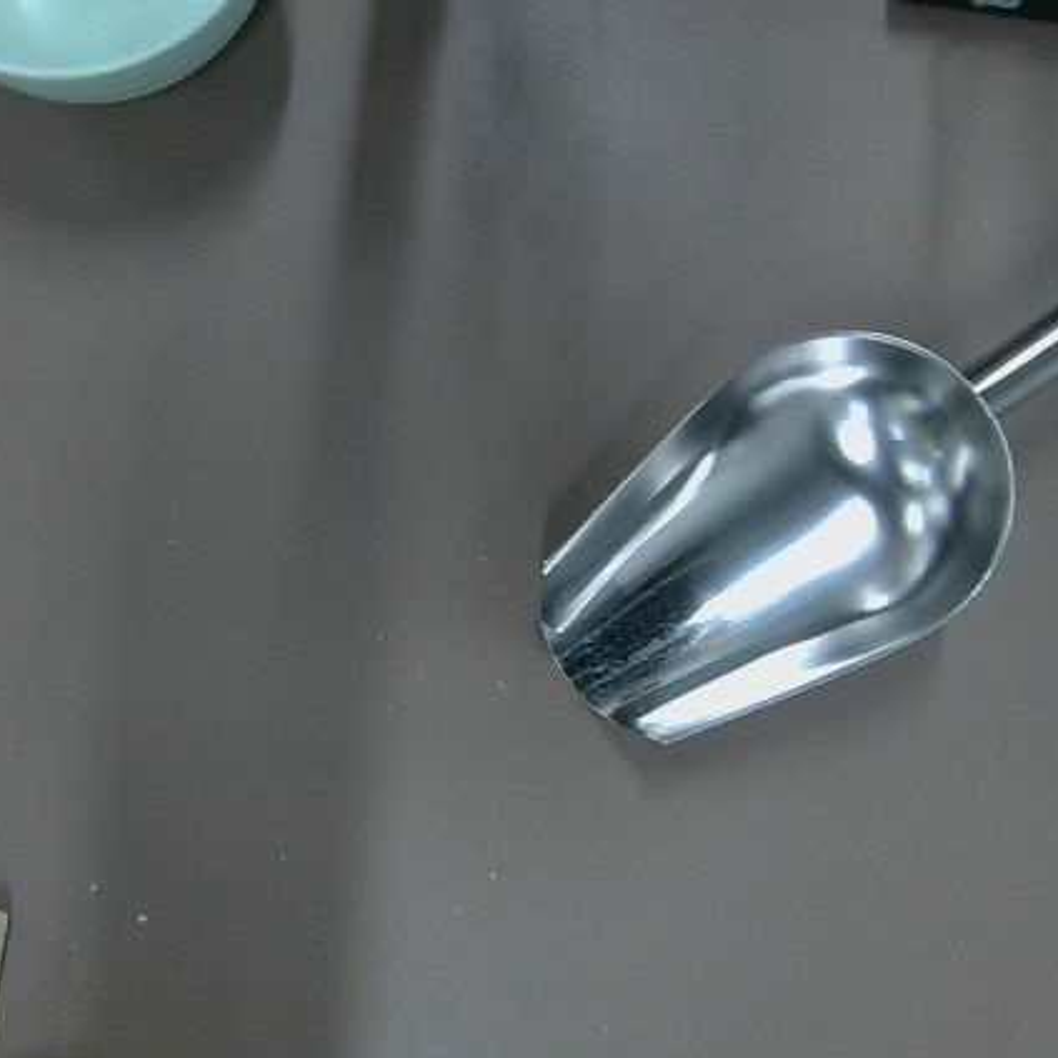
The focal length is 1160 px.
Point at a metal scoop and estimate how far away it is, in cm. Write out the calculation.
Location: (819, 513)
Endpoints: (851, 334), (962, 602)
Size in the image = √((962 - 851)² + (602 - 334)²) = 290 px
True size ≈ 8.7 cm
Distance = focal length · true size / size in the image = 1160 · 8.7 / 290 = 34.8 cm
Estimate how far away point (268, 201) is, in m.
0.397
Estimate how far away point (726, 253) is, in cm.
39.0
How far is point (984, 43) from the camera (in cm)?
39.1
